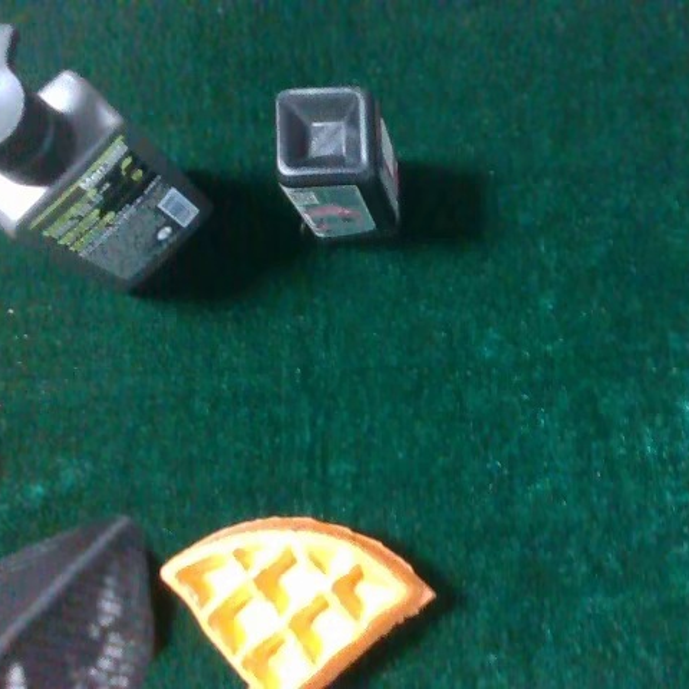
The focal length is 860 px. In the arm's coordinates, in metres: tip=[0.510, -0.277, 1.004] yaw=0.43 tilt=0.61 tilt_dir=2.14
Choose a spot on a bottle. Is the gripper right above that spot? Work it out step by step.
Bottle: pixel (86, 193)
Spot straight below the gripper: (522, 547)
Gap right in the image ≈ -0.166 m
Gap up in the image ≈ 0.141 m
Image right, in the arm's axes = (cos(yaw), sin(yaw)) = (cos(0.43), sin(0.43)) = (0.909, 0.417)
Image up, in the arm's axes = (-sin(yaw), cos(yaw)) = (-0.417, 0.909)
Move = gap right * image right + gap up * image up = -0.166 * (0.909, 0.417) + 0.141 * (-0.417, 0.909) = (-0.210, 0.059) m
Goal = tip + move = (0.510, -0.277) + (-0.210, 0.059) = (0.300, -0.218) m
Distance to move = sqrt((-0.210)^2 + 0.059^2) = 0.218 m
Lined up (within 0.02 m)? 0.218 >= 0.02, so no
